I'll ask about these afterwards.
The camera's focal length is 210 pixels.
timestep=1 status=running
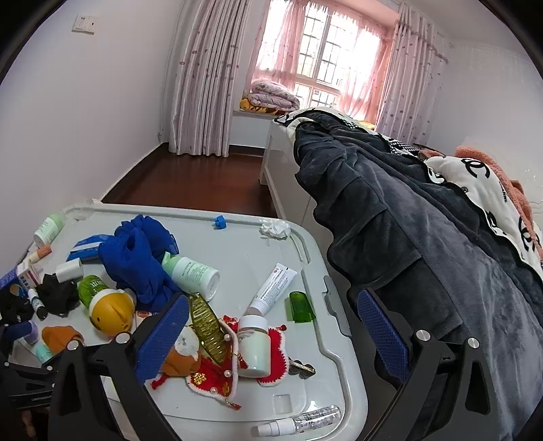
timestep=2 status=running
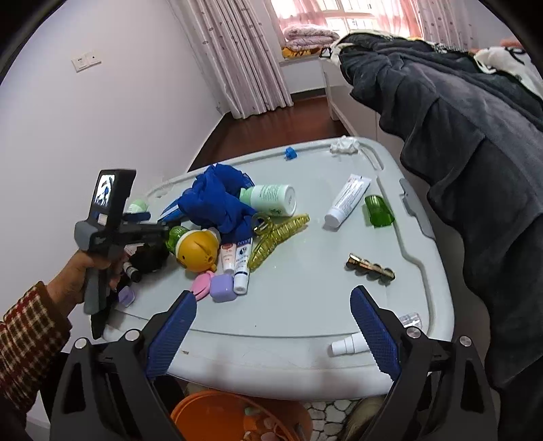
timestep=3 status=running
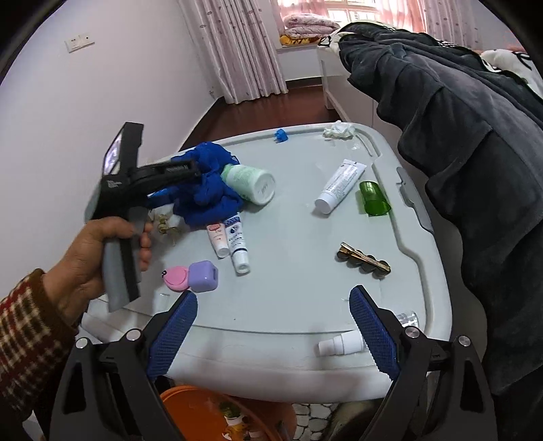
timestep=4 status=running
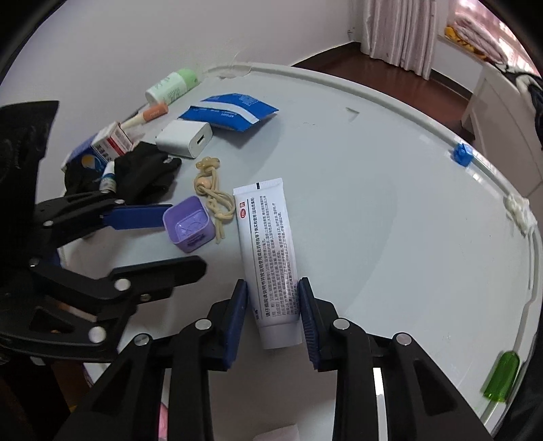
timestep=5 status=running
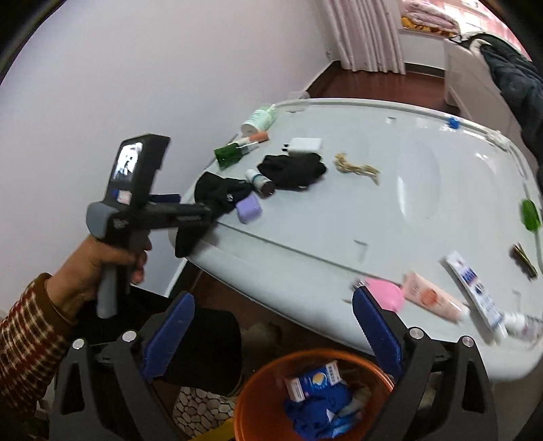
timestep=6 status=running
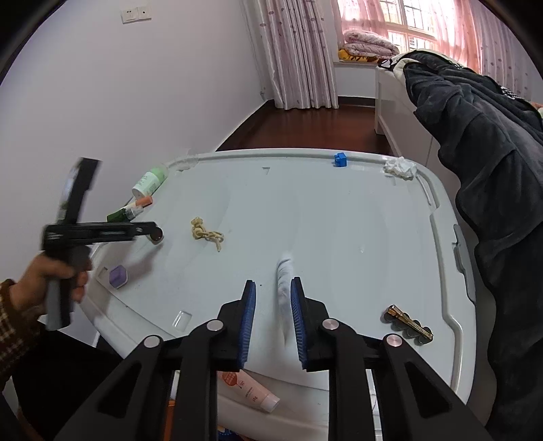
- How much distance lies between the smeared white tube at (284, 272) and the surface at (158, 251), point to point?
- 0.207 m
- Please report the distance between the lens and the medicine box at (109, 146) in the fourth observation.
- 0.174 m
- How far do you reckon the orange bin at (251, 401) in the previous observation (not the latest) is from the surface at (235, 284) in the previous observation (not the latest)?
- 0.194 m
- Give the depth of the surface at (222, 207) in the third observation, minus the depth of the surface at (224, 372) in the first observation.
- 0.098 m
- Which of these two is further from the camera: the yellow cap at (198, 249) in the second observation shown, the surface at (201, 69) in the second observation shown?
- the surface at (201, 69) in the second observation shown
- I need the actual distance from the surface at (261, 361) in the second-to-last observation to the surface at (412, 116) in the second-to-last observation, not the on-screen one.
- 0.653 m
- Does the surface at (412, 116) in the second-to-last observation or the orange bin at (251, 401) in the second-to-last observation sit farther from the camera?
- the surface at (412, 116) in the second-to-last observation
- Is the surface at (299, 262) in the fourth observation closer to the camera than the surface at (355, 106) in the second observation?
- yes
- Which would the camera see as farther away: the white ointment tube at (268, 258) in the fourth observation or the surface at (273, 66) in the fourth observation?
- the surface at (273, 66) in the fourth observation
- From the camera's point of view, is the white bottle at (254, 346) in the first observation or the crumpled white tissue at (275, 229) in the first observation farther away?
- the crumpled white tissue
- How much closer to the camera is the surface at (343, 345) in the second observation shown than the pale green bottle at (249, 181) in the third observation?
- 0.093 m
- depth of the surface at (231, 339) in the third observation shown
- 0.190 m
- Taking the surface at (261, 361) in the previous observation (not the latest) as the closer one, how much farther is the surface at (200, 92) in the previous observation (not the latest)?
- 0.084 m
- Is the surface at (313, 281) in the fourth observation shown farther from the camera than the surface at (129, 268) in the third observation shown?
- no
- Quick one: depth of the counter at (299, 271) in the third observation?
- 0.218 m
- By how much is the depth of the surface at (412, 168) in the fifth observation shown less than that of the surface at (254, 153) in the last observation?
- 0.175 m
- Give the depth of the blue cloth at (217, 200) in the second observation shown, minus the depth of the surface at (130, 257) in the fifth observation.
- 0.099 m
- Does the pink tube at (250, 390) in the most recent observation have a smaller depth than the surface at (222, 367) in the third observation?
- yes
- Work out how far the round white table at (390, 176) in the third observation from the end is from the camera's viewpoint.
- 0.151 m
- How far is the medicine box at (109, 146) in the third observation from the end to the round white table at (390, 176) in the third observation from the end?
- 0.302 m
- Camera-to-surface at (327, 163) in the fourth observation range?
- 0.163 m
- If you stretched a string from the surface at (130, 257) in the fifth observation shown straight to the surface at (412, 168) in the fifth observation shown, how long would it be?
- 0.366 m
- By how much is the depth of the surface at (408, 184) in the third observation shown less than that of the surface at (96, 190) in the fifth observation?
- 0.139 m
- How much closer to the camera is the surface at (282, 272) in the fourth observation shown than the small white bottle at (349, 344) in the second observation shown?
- 0.050 m
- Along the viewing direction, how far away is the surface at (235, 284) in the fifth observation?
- 0.244 m
